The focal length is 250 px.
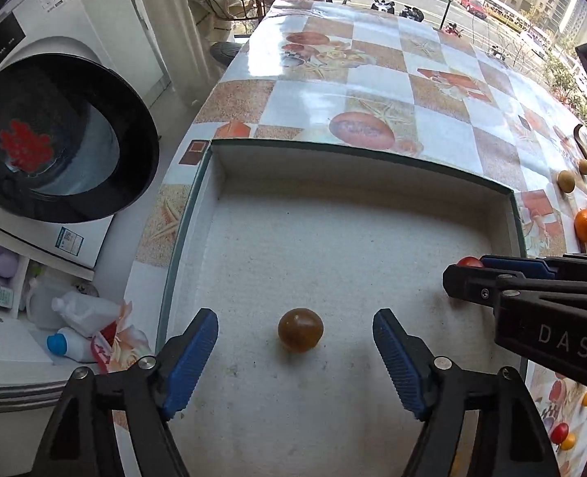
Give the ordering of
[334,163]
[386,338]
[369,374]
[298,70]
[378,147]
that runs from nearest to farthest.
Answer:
[386,338] < [369,374] < [334,163] < [378,147] < [298,70]

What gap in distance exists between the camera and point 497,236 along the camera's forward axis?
14.2cm

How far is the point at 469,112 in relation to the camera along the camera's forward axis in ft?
0.644

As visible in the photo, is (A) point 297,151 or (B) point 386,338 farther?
(A) point 297,151

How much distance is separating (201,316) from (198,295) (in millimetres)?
43

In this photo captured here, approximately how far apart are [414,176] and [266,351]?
0.138 m

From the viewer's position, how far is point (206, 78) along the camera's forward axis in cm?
82.5

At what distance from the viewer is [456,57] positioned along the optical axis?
238 mm

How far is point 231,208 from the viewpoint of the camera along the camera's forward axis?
160 mm

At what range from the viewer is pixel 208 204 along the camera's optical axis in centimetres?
14.8

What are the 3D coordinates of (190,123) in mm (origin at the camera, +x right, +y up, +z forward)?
(-439, 493, 934)

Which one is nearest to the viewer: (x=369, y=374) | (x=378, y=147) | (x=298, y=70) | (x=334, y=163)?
(x=369, y=374)

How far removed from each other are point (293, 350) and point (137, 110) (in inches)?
16.38

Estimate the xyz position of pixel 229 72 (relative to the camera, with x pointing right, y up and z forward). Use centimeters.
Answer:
(-6.7, 17.6, 21.8)

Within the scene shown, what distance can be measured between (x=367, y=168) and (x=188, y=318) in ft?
0.458

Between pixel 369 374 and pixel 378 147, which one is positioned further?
pixel 378 147

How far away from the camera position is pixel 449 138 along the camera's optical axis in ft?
0.599

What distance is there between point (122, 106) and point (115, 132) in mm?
66

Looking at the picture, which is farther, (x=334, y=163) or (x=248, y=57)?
(x=248, y=57)

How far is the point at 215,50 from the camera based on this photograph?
2.179 ft

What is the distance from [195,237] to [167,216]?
0.048 metres

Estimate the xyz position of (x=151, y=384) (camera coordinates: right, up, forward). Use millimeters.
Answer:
(-46, -47, 62)

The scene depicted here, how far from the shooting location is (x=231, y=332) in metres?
0.134
